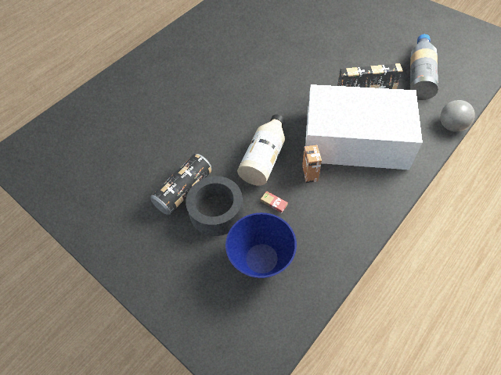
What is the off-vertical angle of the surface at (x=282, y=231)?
23 deg
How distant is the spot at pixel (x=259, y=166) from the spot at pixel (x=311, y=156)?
4 inches
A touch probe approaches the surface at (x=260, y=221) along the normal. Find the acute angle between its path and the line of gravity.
68 deg
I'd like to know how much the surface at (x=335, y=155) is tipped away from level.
90 deg
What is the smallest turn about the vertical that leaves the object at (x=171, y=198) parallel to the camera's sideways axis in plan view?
53 deg
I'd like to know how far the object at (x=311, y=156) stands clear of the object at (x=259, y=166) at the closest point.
2 inches
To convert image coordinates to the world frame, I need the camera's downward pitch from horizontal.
57 deg
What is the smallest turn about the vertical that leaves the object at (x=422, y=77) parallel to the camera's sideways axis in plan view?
78 deg
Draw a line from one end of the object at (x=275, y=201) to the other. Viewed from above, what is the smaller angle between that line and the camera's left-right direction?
34 deg
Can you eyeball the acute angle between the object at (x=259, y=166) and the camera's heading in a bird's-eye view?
25 deg
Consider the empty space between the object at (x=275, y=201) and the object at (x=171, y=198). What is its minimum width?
5 inches
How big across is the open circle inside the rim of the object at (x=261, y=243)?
5 inches
